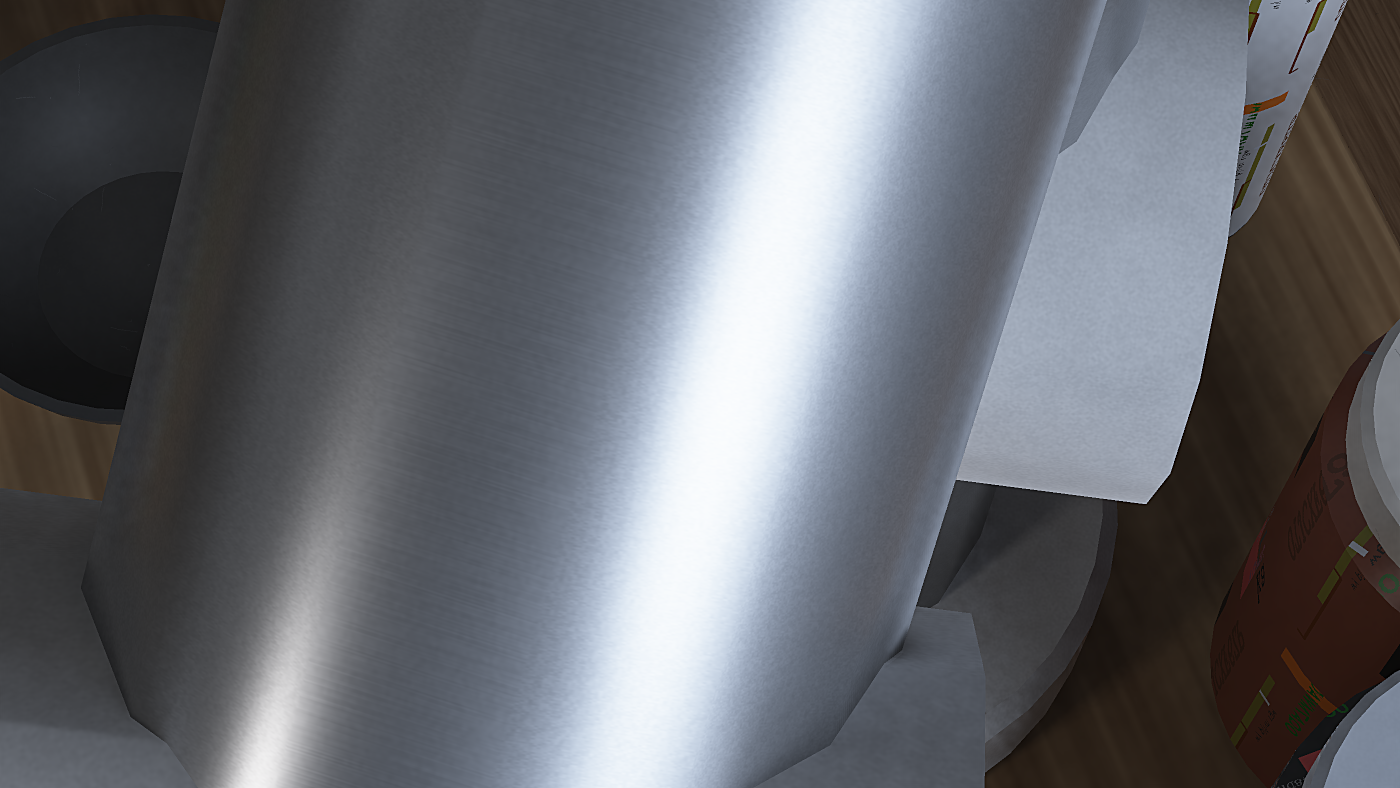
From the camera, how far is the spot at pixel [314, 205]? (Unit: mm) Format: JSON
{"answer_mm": 266}
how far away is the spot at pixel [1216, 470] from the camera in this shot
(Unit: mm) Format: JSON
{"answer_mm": 693}
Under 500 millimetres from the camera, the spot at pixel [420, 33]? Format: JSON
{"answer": true}
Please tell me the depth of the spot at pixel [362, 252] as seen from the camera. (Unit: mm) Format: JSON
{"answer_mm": 264}
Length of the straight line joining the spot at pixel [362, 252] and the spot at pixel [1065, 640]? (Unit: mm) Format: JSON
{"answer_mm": 392}
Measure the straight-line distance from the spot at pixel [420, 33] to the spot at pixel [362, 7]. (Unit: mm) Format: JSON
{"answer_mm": 7}
